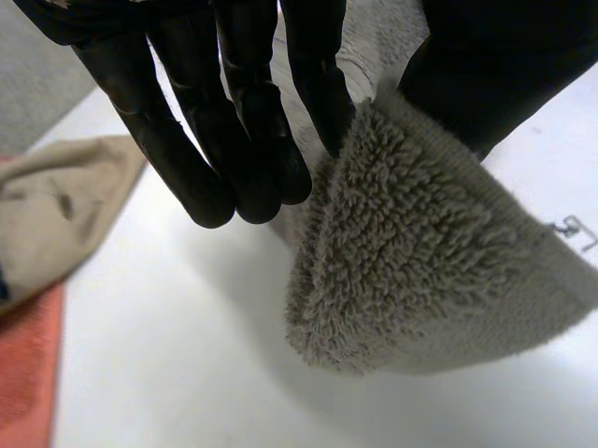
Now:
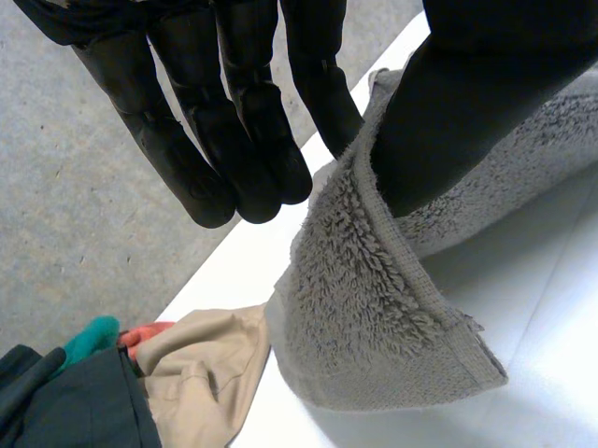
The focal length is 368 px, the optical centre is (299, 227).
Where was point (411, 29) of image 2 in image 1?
out of view
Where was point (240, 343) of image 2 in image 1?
[106, 171]
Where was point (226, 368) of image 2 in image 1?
[86, 193]
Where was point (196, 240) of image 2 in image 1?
[72, 72]
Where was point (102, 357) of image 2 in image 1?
out of view
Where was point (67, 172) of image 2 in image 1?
out of view
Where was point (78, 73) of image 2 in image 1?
out of view
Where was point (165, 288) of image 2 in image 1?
[30, 124]
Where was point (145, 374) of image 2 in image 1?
out of view
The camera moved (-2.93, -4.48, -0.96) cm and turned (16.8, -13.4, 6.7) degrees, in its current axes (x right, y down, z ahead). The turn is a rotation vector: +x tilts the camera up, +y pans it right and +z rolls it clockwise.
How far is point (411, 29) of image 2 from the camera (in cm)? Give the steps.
In image 1: out of view, so can't triangulate
Depth by eye ≈ 82.8 cm
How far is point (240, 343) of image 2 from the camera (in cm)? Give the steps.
In image 1: (106, 171)
Lens distortion: small
With the camera's turn undone = (106, 171) rotated by (-16.8, 13.4, -6.7) degrees = (206, 296)
Parallax in y = 296 - 343 = -47 px
Pixels from centre = 296 - 227 = 69 px
Depth = (focal length * move down - pixels from centre * move ahead) / parallax = (368 * (-4.48) - 69 * (-0.96)) / (-47) = (-1648.64 - (-66.24)) / (-47) = -1582.4 / (-47) = 33.7 cm
